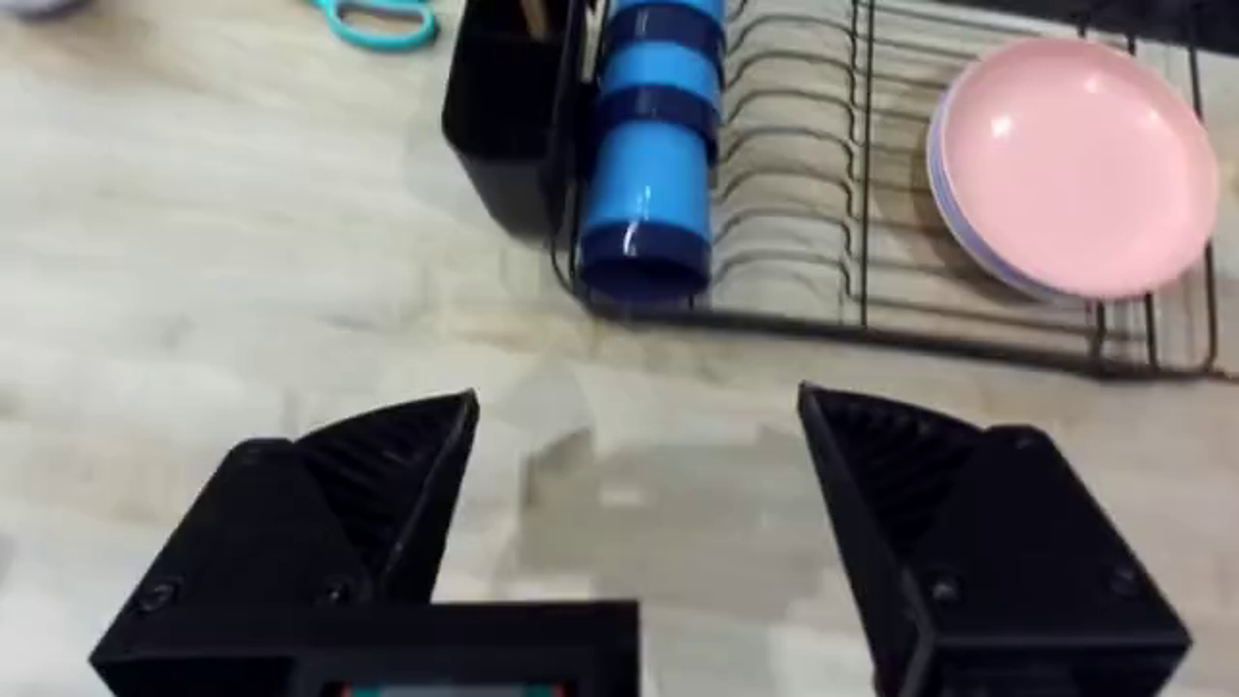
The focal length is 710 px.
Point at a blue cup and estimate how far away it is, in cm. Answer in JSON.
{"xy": [643, 252], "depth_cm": 36.2}
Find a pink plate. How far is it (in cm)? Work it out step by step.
Location: (1077, 153)
Edge pixels: (976, 64), (1182, 271)
Size in pixels = √((1182 − 976)² + (271 − 64)²) = 292 px
Physical size ≈ 17.4 cm
Depth = focal length × physical size ÷ size in pixels = 710 × 17.4 ÷ 292 = 42.3 cm
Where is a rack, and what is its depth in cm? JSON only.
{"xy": [845, 268], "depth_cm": 47.0}
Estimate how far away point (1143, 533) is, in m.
0.44
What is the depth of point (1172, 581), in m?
0.44
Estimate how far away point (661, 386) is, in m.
0.44
